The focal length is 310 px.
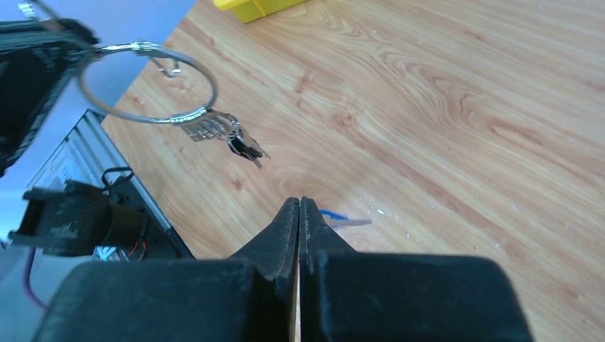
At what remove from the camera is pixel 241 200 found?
1.378 feet

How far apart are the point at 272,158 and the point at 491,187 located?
25.8 cm

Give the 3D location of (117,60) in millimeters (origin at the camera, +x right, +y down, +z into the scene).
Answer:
(-358, -215, 596)

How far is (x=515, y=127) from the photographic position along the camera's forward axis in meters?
0.31

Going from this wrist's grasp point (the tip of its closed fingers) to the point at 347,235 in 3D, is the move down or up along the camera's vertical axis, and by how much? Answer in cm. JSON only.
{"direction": "down", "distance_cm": 5.8}

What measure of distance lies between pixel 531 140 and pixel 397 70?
0.17 metres

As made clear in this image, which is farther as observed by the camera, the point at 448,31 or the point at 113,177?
the point at 113,177

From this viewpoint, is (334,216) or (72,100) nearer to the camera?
(334,216)

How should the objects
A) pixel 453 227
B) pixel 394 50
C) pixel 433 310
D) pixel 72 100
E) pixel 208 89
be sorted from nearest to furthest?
1. pixel 433 310
2. pixel 453 227
3. pixel 394 50
4. pixel 208 89
5. pixel 72 100

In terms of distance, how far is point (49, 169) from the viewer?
616 mm

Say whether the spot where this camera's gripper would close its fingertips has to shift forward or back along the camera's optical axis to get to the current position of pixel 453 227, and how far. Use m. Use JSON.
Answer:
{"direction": "forward", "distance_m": 0.162}

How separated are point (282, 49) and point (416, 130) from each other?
24.0 cm

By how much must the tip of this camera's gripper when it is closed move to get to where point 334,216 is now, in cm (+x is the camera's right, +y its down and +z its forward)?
(4.7, 3.9, 21.4)

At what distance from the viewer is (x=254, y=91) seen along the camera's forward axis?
46.4 cm

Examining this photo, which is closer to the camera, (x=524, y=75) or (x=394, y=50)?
(x=524, y=75)

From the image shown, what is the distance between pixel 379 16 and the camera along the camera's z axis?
16.32 inches

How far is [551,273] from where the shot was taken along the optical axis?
27.1cm

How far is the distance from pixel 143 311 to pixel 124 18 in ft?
2.23

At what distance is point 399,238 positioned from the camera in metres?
0.33

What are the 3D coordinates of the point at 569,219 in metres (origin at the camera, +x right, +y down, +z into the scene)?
(0.247, 0.046, 0.277)

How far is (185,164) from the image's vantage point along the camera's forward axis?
478 millimetres

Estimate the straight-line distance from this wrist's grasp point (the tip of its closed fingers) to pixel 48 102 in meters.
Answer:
0.14

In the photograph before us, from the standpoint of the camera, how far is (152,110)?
545 millimetres

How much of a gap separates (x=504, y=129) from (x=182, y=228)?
426 millimetres

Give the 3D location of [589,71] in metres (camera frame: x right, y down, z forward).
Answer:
(0.289, -0.097, 0.302)

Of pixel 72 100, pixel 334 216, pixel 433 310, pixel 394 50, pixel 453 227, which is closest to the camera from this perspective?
pixel 433 310

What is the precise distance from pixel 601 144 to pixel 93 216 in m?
0.54
